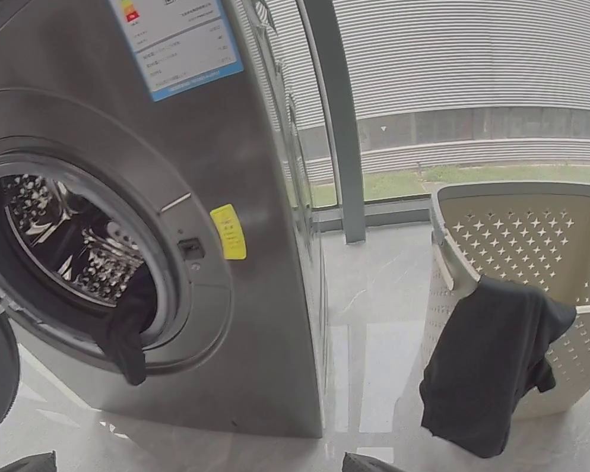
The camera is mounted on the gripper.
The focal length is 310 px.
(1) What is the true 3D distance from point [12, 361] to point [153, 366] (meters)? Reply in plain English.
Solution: Around 0.27 m.
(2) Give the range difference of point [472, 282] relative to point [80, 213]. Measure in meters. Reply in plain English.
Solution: Something like -0.25 m.
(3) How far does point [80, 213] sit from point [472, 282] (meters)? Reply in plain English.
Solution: approx 0.75 m
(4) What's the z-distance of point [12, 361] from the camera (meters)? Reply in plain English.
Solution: Somewhere near 0.35 m.
